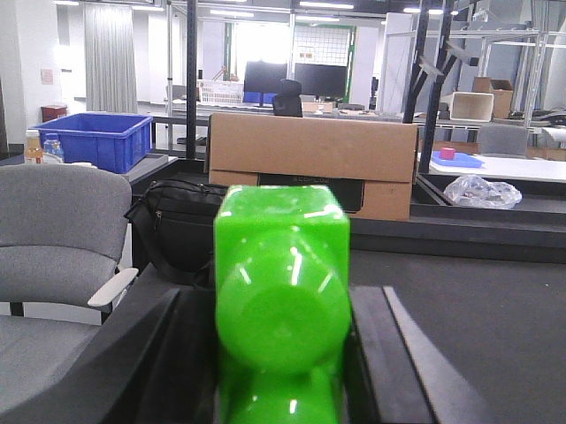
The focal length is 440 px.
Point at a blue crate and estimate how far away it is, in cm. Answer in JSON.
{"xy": [112, 141], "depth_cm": 146.4}
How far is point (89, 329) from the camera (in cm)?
120.6
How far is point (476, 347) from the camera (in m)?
0.655
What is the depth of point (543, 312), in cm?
76.2
